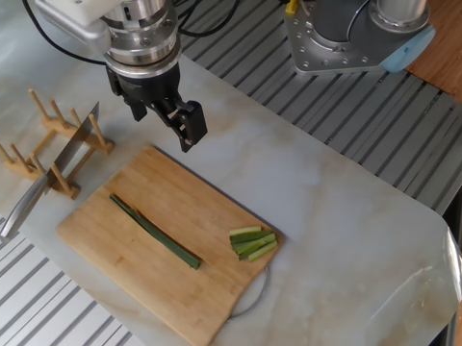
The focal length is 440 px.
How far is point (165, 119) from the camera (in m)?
0.57
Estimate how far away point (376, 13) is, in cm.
83.9
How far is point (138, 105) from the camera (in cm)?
63.5
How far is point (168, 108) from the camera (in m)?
0.56
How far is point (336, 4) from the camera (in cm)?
91.2
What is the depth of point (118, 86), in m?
0.60
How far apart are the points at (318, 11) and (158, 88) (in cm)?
57.5
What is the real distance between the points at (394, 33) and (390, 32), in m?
0.007
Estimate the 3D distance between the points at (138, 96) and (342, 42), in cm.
61.2
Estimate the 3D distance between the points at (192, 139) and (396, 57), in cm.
49.6
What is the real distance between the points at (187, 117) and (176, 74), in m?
0.05
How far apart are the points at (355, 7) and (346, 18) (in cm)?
2.7
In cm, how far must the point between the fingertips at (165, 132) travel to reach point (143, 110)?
4.6
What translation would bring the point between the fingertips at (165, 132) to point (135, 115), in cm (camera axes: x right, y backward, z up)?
-4.3, 0.4, 2.3
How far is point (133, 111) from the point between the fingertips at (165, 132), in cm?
5.4
